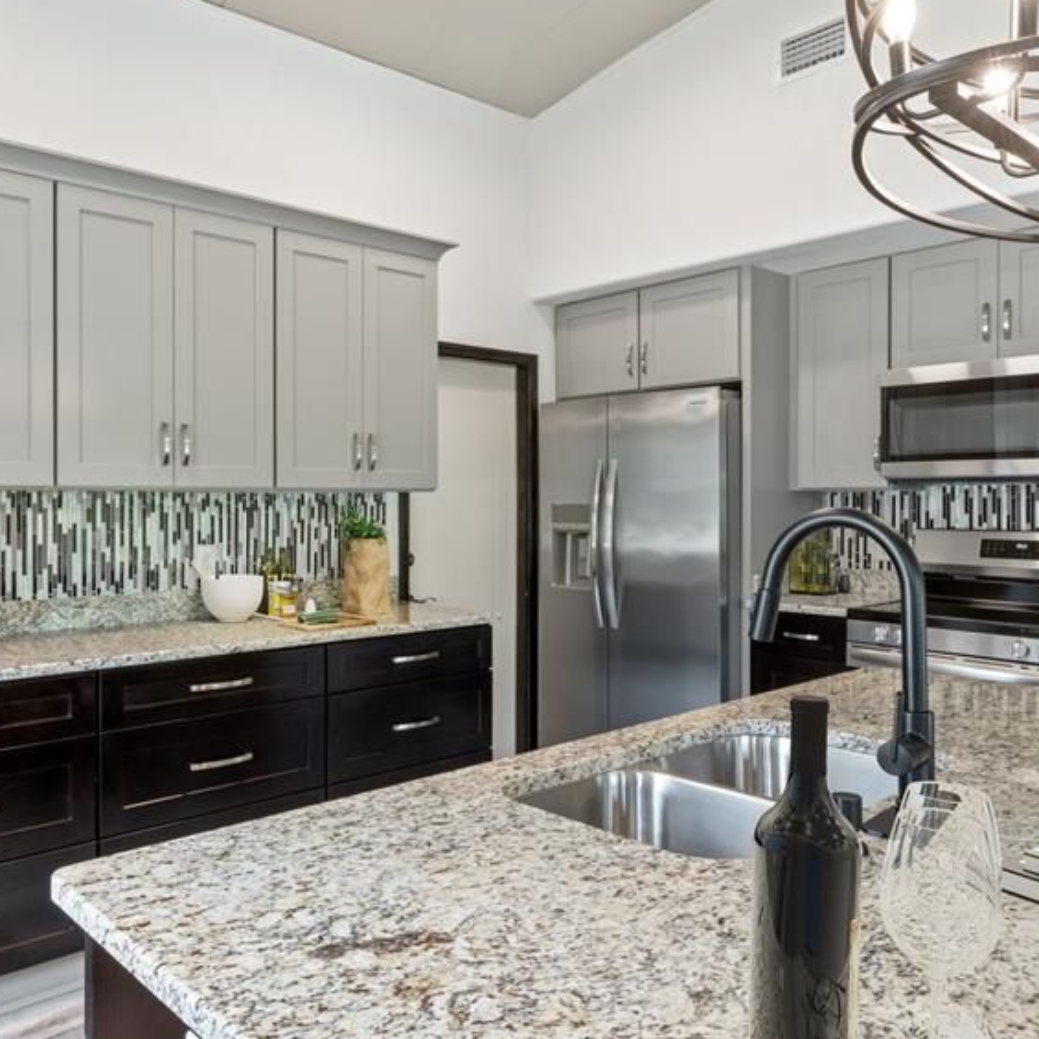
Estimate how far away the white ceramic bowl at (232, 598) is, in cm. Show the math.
Endpoints: (200, 592), (264, 592)
Physical size ≈ 23.1 cm
Apparent size = 264 - 200 = 64 px
Focal length ≈ 960 px
Distance from the camera = focal length · physical size / apparent size = 960 · 23.1 / 64 = 346.5 cm
